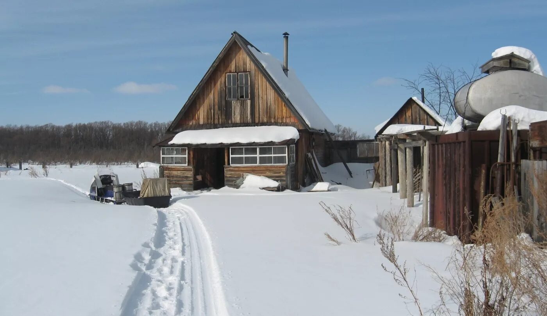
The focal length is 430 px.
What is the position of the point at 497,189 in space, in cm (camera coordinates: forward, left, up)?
(738, -387, -54)

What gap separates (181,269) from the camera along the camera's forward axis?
650 cm

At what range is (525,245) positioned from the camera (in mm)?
4410

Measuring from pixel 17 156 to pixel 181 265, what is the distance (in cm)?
6730

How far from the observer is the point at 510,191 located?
7.18 metres

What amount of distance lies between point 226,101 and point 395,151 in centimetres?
823

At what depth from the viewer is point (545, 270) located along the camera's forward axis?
4.29 m

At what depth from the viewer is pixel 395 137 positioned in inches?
553

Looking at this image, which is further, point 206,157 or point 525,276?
point 206,157

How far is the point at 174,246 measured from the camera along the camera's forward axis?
8.16 metres

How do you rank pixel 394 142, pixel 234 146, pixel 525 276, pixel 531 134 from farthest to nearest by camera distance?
1. pixel 234 146
2. pixel 394 142
3. pixel 531 134
4. pixel 525 276

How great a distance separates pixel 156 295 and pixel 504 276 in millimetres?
3946

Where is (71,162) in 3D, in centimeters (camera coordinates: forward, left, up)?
(4712, 2233, -45)

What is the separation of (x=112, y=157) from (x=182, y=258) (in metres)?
53.2

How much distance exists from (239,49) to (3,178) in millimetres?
18428

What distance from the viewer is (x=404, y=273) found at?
468 cm

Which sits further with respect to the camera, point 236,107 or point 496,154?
point 236,107

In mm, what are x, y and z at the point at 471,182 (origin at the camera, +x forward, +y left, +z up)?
(7762, -3599, -445)

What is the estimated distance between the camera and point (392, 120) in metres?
22.2

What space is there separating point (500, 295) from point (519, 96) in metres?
6.96

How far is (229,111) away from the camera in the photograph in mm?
20578

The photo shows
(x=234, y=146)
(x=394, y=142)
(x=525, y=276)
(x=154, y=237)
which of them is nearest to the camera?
(x=525, y=276)

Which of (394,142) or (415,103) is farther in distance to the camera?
(415,103)
